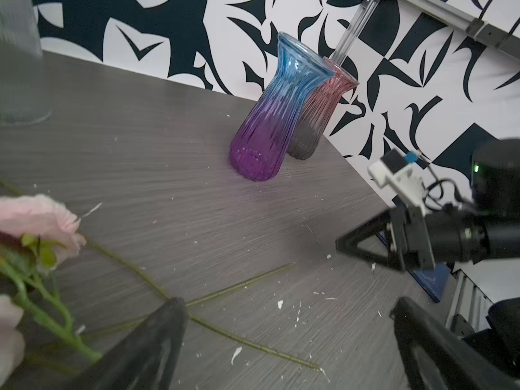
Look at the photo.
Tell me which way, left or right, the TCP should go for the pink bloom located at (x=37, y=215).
left

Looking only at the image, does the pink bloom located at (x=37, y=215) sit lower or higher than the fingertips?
higher

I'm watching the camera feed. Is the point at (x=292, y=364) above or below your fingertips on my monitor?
below

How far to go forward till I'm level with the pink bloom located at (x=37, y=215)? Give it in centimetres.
8.0 cm

